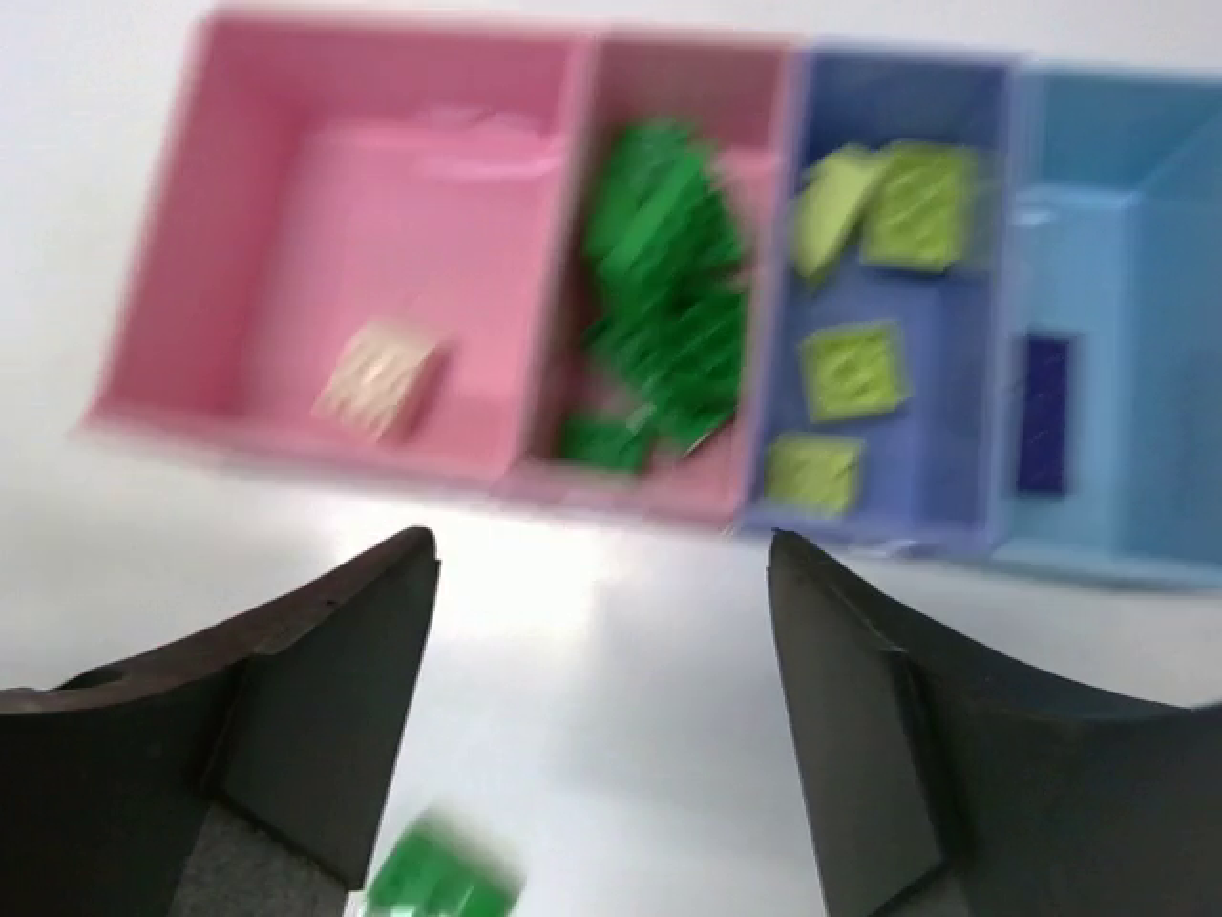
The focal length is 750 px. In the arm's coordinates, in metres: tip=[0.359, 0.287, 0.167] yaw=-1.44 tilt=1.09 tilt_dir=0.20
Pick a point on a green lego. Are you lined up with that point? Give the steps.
Green lego: pixel (919, 218)
Spot straight below the gripper: (663, 585)
Offset right in the picture ≈ 0.103 m
Offset up in the picture ≈ 0.140 m
Picture right, in the arm's axes = (cos(yaw), sin(yaw)) = (cos(-1.44), sin(-1.44)) = (0.130, -0.991)
Picture up, in the arm's axes = (-sin(yaw), cos(yaw)) = (0.991, 0.130)
Move = offset right · picture right + offset up · picture up = 0.103 · (0.130, -0.991) + 0.140 · (0.991, 0.130) = (0.152, -0.084) m
New position = tip + move = (0.359, 0.287) + (0.152, -0.084) = (0.511, 0.203) m
Distance to move = √(0.152² + (-0.084)²) = 0.174 m
Lined up (within 0.02 m)? 0.174 ≥ 0.02, so no
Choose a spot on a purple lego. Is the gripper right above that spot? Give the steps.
Purple lego: pixel (1045, 386)
Spot straight below the gripper: (663, 585)
Offset right in the picture ≈ 0.148 m
Offset up in the picture ≈ 0.073 m
Picture right, in the arm's axes = (cos(yaw), sin(yaw)) = (cos(-1.44), sin(-1.44)) = (0.130, -0.991)
Picture up, in the arm's axes = (-sin(yaw), cos(yaw)) = (0.991, 0.130)
Move = offset right · picture right + offset up · picture up = 0.148 · (0.130, -0.991) + 0.073 · (0.991, 0.130) = (0.092, -0.137) m
New position = tip + move = (0.359, 0.287) + (0.092, -0.137) = (0.451, 0.150) m
Distance to move = √(0.092² + (-0.137)²) = 0.165 m
Lined up (within 0.02 m)? 0.165 ≥ 0.02, so no
